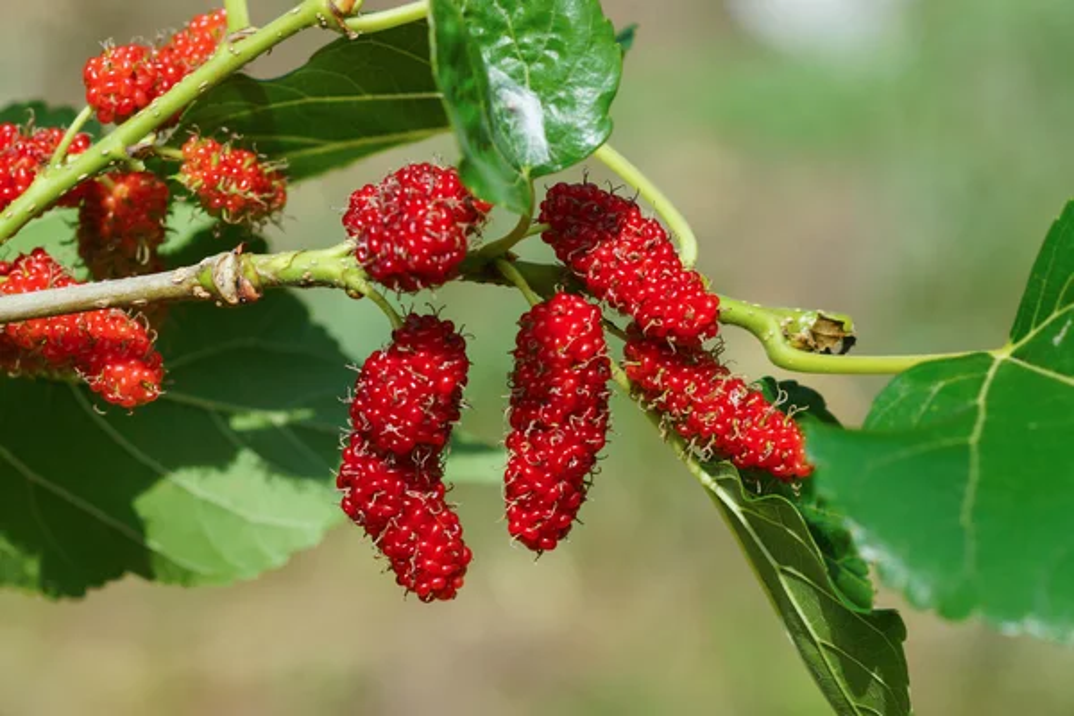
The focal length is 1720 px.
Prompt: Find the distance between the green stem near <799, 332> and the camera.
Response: 6.6 inches

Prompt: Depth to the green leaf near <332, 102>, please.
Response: 7.3 inches

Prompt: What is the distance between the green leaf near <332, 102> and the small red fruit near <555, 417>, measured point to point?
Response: 1.9 inches

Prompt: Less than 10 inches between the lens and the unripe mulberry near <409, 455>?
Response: Yes

